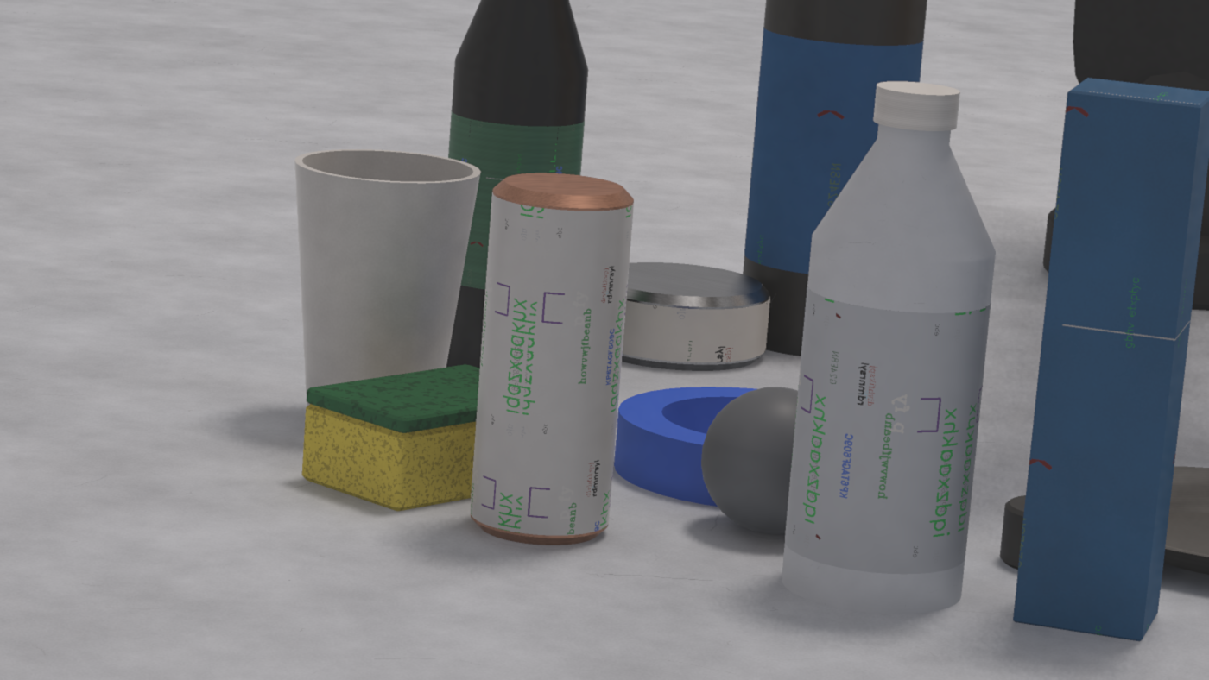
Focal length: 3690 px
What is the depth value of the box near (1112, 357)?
1.30 m
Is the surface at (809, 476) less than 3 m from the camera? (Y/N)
Y
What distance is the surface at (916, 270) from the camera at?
1.30 m
